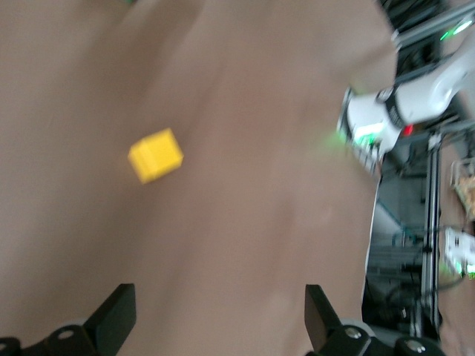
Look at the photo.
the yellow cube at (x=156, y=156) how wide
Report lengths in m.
0.076 m
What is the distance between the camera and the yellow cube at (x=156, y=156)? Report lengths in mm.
427 mm
